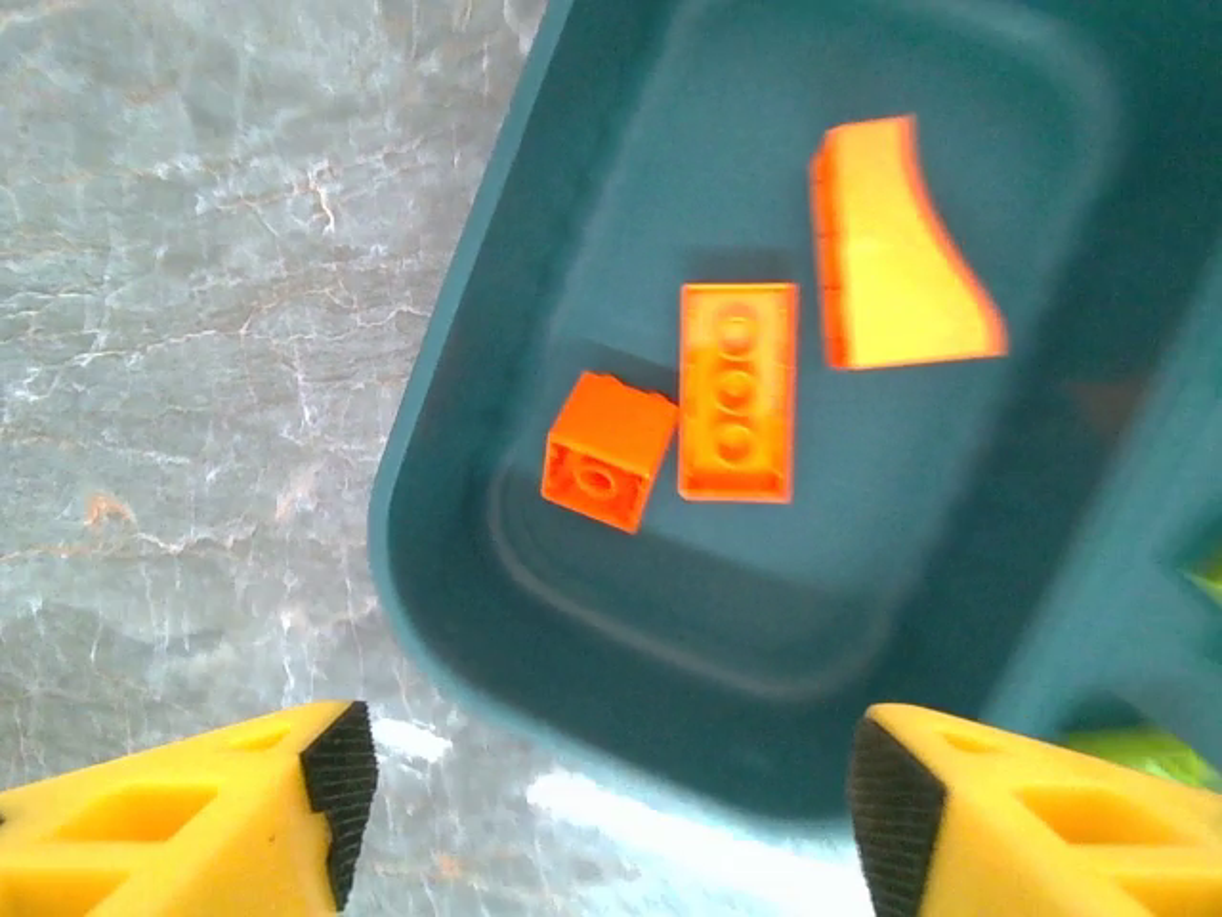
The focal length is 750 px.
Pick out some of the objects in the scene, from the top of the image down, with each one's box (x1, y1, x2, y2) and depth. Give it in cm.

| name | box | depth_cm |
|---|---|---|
| dark teal plastic tray | [370, 0, 1222, 820] | 24.5 |
| orange curved toy brick | [810, 117, 1008, 369] | 19.8 |
| orange toy brick | [678, 283, 800, 502] | 22.5 |
| orange toy brick | [542, 373, 678, 533] | 21.4 |

